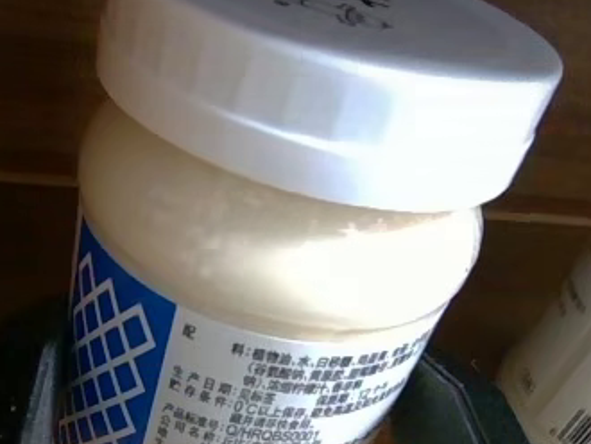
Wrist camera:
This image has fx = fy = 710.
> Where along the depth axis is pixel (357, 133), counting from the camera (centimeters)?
The depth is 6.7 centimeters.
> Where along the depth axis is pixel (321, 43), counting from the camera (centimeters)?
The depth is 6.6 centimeters.
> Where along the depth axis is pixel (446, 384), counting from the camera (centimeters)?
The depth is 9.3 centimeters.
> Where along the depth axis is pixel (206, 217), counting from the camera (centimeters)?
The depth is 7.5 centimeters.
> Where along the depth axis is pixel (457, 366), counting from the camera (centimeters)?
The depth is 9.7 centimeters.
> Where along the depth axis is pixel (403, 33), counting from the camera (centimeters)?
The depth is 7.7 centimeters.
